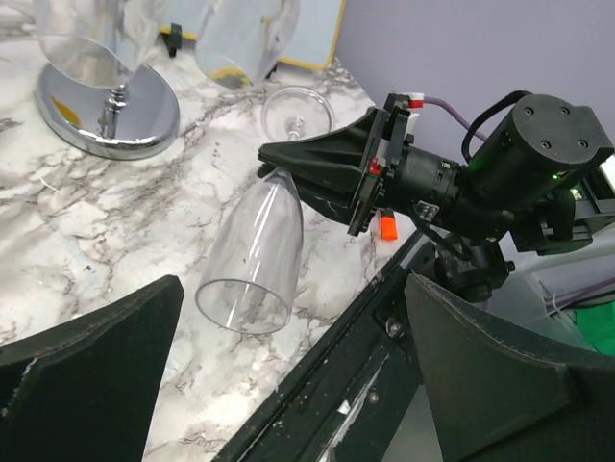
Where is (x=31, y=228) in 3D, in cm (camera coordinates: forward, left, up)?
(34.3, 25.7, 0.7)

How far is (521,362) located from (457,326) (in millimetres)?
29

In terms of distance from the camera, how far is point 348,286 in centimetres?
50.8

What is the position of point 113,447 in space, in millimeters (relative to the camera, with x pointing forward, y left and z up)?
(98, 52, -55)

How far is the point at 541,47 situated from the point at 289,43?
0.393 meters

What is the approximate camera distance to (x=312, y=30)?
1.978 feet

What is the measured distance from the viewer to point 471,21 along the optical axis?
2.018ft

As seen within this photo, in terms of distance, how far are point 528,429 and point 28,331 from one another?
36.9 cm

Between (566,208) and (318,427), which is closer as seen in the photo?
(566,208)

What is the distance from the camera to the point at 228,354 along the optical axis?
38.7 centimetres

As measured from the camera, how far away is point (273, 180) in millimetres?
282

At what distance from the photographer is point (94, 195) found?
38.5 cm

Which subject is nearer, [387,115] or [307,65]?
[387,115]

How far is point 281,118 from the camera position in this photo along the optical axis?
0.581 metres

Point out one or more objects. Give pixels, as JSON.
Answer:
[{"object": "clear wine glass", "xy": [258, 248]}]

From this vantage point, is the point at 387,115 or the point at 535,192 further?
the point at 387,115

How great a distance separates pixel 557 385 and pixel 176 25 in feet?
1.889

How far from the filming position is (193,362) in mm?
367
